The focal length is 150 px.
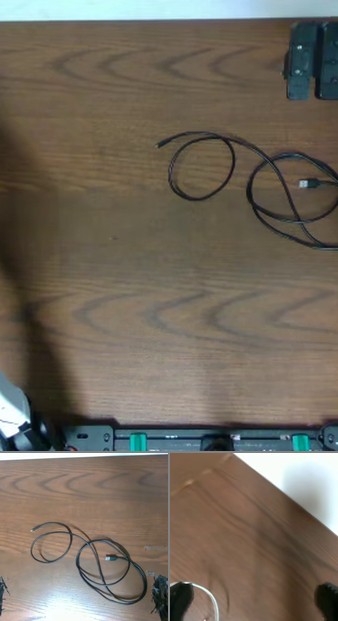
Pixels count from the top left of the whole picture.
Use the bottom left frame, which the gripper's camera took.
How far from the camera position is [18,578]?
0.48 meters

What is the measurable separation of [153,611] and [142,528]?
238 mm

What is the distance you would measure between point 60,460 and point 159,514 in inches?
15.02

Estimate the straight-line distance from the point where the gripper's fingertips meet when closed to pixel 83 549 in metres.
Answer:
0.38

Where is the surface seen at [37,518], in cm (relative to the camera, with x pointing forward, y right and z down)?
(50.9, -15.9, -6.3)

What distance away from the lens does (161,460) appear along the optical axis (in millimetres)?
500

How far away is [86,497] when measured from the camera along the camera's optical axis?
505mm

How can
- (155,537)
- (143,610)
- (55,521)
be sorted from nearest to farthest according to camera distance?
(143,610), (155,537), (55,521)

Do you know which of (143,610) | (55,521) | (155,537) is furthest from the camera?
(55,521)

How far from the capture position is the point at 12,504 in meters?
0.53

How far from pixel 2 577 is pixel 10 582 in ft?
0.12

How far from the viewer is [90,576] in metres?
0.46

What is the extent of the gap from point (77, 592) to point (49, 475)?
1.343ft

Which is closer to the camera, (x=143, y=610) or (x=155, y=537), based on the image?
(x=143, y=610)

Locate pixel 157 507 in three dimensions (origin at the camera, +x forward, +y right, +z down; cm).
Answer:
(47.9, 22.5, -9.0)

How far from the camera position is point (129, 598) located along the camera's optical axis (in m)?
0.45

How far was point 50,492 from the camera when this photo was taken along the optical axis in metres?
0.52

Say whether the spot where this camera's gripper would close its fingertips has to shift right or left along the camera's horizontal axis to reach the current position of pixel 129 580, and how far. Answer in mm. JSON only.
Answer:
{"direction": "right", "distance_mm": 138}

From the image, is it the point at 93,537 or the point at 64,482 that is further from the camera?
the point at 64,482

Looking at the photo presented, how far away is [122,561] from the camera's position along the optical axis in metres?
0.46

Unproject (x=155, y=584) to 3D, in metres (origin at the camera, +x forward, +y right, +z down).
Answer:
(0.097, 0.044, 0.029)

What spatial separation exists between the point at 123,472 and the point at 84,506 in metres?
0.17

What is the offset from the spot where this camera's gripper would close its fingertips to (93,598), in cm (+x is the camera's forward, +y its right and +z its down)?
(35.9, 3.3, 14.9)

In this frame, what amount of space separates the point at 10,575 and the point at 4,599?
0.08 m

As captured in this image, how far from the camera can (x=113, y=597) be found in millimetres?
449

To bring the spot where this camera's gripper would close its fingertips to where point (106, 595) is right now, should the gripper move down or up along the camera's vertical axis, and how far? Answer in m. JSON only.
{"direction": "down", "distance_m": 0.138}

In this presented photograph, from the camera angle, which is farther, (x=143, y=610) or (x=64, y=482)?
(x=64, y=482)
